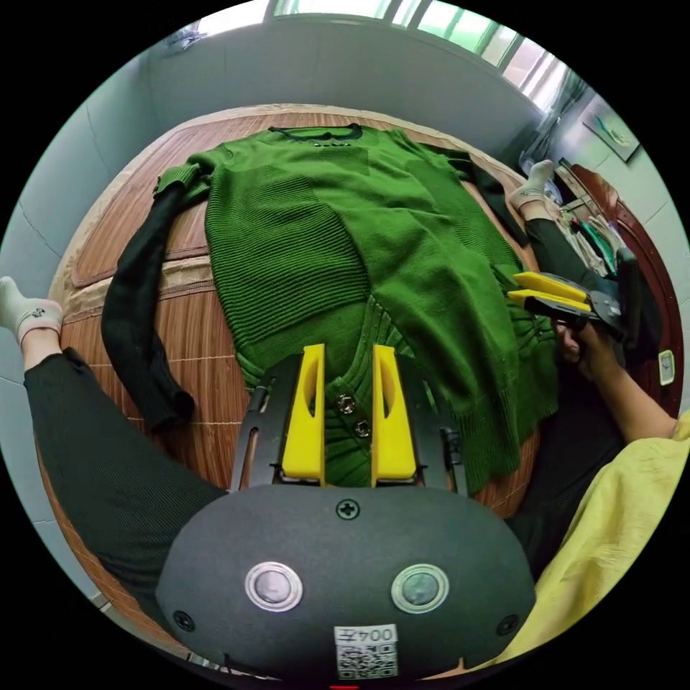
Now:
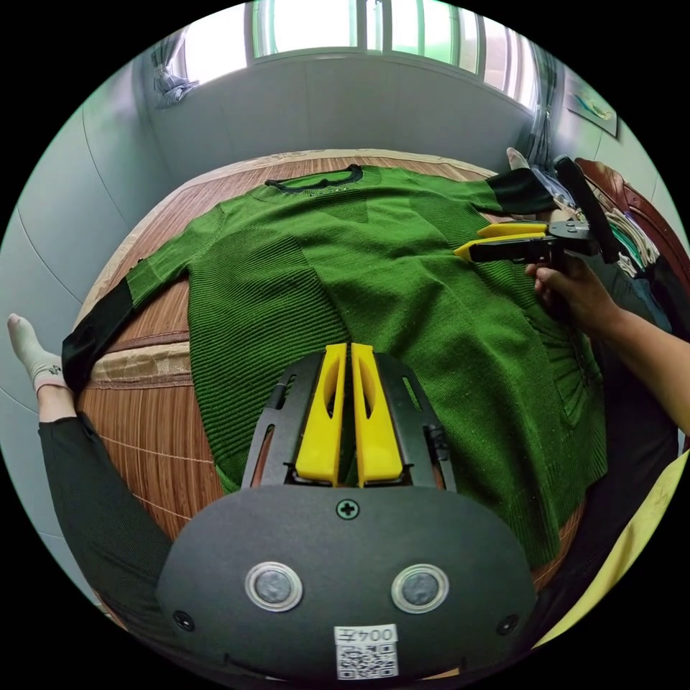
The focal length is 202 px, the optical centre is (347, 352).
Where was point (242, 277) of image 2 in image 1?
[258, 205]
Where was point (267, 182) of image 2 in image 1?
[271, 129]
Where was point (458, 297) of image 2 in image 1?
[440, 242]
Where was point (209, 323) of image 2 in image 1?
[230, 237]
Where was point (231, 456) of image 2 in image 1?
[253, 344]
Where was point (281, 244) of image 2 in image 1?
[293, 182]
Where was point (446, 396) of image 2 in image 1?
[427, 307]
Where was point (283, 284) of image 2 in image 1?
[298, 213]
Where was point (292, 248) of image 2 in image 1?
[303, 186]
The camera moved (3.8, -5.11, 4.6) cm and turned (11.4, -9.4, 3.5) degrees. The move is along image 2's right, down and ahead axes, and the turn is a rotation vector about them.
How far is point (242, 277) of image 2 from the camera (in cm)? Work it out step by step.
Match in image 1: (258, 205)
Lens distortion: too large to triangulate
Estimated depth ~ 21.7 cm
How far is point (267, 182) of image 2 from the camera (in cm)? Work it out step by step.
Match in image 1: (271, 129)
Lens distortion: too large to triangulate
Estimated depth ~ 34.9 cm
